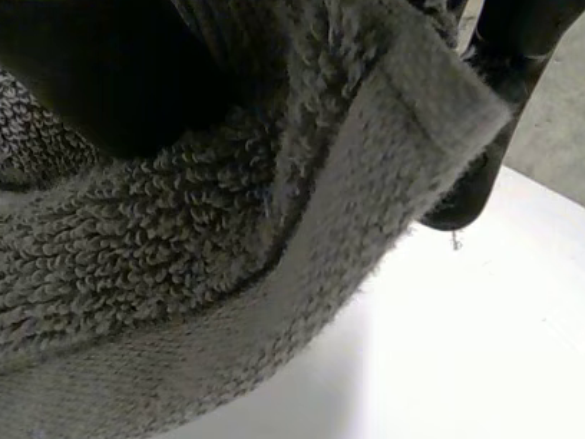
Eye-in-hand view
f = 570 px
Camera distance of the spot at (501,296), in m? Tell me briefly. The depth of the spot at (501,296) is 0.331 m.
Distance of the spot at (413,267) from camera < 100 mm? No.
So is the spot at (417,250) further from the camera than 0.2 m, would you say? Yes.
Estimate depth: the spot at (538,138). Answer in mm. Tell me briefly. The camera is separated from the spot at (538,138) by 587 mm.
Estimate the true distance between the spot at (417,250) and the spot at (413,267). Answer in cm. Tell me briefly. Going straight from the spot at (417,250) to the spot at (413,267) covers 2.4 cm.
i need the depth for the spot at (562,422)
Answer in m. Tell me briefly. From the viewpoint of this photo, the spot at (562,422) is 0.259 m away.
